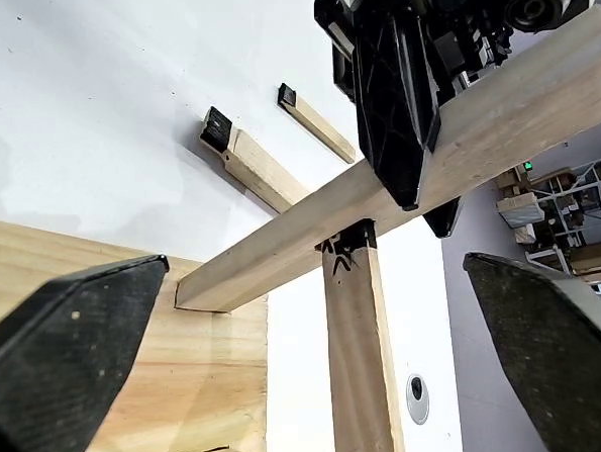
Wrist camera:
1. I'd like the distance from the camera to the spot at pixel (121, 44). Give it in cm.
roughly 25.3 cm
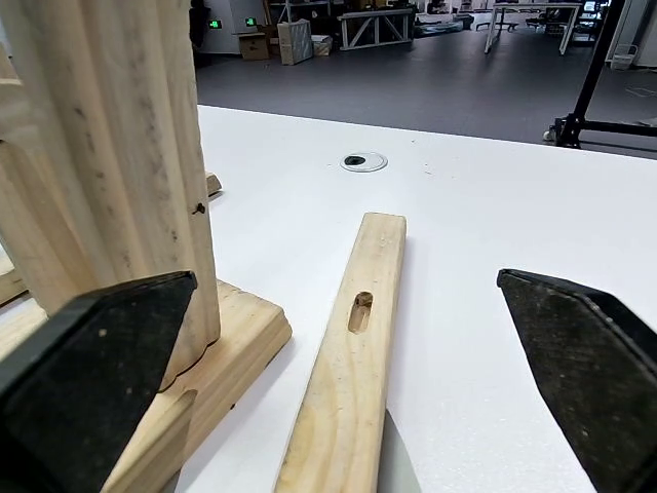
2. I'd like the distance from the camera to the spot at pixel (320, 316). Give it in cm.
roughly 20.5 cm
